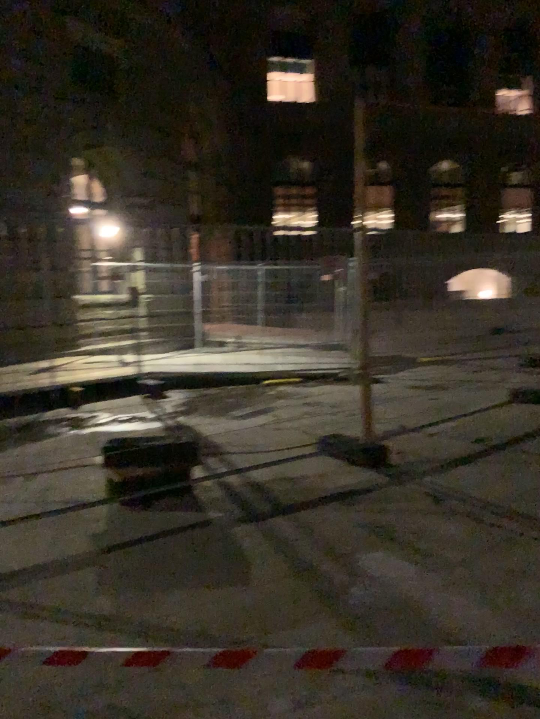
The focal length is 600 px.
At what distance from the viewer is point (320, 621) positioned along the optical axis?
2662 mm

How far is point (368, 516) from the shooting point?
152 inches

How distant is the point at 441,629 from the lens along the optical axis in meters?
2.55

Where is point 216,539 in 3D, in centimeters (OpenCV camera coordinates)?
(-31, 113, 359)

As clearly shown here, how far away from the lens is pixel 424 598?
282 cm

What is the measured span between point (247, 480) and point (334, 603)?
1.94m

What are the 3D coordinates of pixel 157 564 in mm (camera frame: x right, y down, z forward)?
(-608, 1165, 3273)

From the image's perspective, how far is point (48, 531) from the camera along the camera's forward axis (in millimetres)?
3785

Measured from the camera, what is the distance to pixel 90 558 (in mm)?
3373

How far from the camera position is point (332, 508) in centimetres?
404

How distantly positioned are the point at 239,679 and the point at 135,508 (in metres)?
2.10

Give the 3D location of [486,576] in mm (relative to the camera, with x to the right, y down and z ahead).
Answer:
(1091, 1125, 3002)

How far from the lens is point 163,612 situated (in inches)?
109

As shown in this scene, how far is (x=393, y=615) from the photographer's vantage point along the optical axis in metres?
2.68

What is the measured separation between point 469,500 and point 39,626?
2.77 meters
